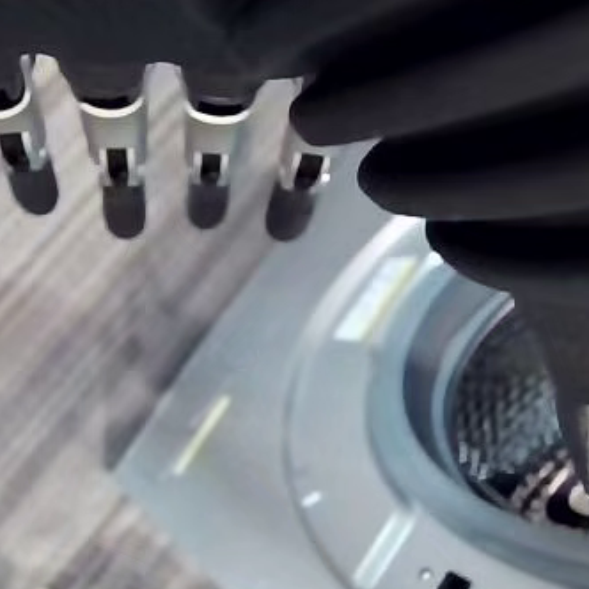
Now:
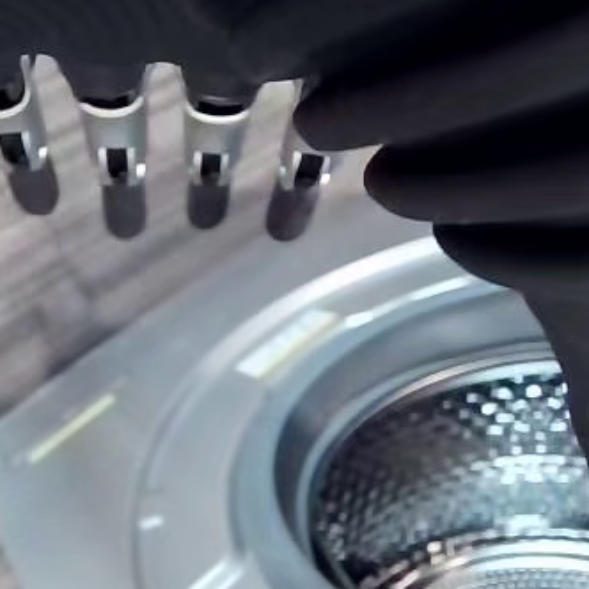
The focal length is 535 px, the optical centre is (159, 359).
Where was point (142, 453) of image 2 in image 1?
[278, 440]
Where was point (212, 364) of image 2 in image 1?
[310, 339]
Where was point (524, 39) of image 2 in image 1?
on the gripper
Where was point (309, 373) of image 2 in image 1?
[408, 324]
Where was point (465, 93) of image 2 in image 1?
on the gripper
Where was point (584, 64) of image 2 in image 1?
on the gripper
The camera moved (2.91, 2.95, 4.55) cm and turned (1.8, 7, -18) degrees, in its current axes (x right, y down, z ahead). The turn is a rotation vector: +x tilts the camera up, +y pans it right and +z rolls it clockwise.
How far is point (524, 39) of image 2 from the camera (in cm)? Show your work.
Match in image 1: it moves with the camera, so can't triangulate
Depth by eye ≈ 4.9 cm
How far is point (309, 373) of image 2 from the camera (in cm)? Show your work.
Match in image 1: (408, 324)
Lens distortion: small
With the camera's turn undone = (408, 324) rotated by (-1.8, -7, 18) degrees = (330, 407)
Parallax in y = 407 - 373 = 34 px
Pixels from centre = 407 - 359 = 48 px
Depth = (focal length · move down - pixels from centre · move ahead) / parallax = (535 · 2.95 - 48 · 4.55) / 34 = (1578.25 - 218.4) / 34 = 1359.85 / 34 = 40.0 cm
